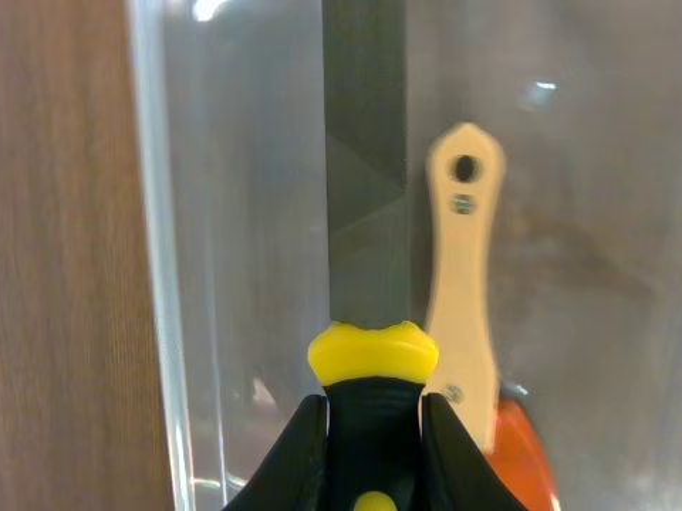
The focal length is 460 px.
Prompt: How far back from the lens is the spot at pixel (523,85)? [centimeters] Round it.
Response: 17

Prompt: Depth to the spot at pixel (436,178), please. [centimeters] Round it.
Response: 17

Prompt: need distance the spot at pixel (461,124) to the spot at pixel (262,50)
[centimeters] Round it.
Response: 9

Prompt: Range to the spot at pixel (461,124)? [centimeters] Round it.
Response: 18

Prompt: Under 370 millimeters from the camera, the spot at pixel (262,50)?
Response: yes

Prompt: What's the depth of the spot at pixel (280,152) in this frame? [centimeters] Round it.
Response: 21

